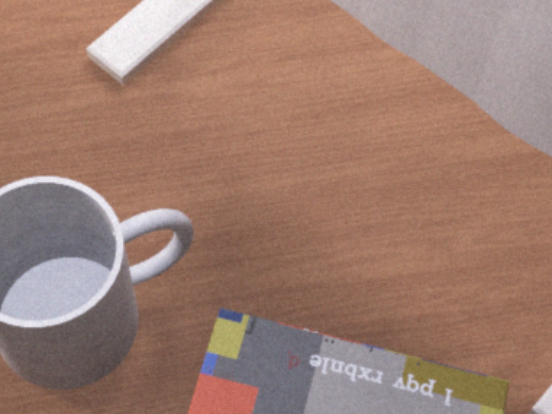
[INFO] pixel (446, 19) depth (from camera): 509 millimeters
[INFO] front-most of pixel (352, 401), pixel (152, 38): Pixel (352, 401)
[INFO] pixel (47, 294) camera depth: 586 millimeters
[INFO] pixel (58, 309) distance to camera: 583 millimeters
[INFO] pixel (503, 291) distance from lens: 600 millimeters
